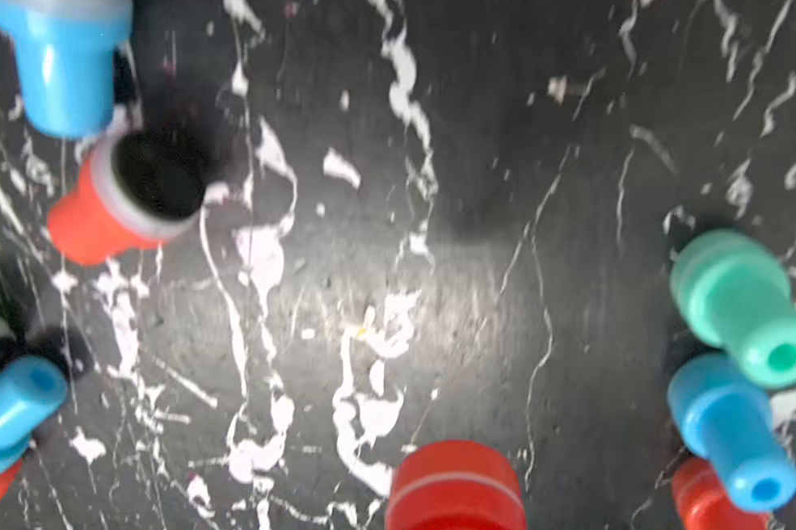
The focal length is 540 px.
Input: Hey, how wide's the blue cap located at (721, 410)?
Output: Approximately 2.4 centimetres.
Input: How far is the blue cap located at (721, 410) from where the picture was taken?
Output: Approximately 15.3 centimetres.
